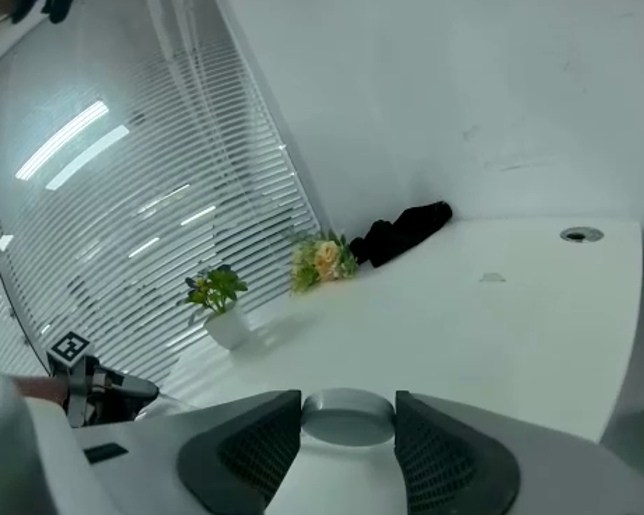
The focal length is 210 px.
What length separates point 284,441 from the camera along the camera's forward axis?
70 millimetres

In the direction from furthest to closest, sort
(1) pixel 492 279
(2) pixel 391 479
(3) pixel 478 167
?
(3) pixel 478 167 → (1) pixel 492 279 → (2) pixel 391 479

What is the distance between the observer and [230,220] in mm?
584

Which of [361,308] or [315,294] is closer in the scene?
[361,308]

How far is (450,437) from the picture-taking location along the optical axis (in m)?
0.04

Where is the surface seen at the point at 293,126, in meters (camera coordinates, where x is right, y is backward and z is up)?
(-0.087, -0.572, 0.375)

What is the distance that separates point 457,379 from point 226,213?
0.63m

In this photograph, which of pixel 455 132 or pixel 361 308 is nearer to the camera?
pixel 361 308

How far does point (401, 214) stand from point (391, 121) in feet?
0.94

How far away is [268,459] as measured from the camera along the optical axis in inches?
2.30

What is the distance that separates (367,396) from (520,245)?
1.069 ft

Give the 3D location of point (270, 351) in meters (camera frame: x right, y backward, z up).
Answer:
(-0.077, -0.287, -0.135)

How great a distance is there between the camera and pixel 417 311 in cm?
22.1

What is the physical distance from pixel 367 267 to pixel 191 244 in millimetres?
476

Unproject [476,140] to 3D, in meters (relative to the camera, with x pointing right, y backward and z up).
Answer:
(0.323, -0.366, 0.267)

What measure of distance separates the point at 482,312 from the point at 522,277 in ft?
0.26

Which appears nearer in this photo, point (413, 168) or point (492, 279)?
point (492, 279)

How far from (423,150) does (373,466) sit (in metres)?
0.65

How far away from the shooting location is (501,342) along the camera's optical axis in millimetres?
123

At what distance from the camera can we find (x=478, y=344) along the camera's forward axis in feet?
0.44

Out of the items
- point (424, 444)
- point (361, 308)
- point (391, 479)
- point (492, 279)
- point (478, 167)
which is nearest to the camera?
point (424, 444)

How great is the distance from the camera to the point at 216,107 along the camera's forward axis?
564 mm

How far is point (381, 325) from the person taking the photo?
0.750 feet
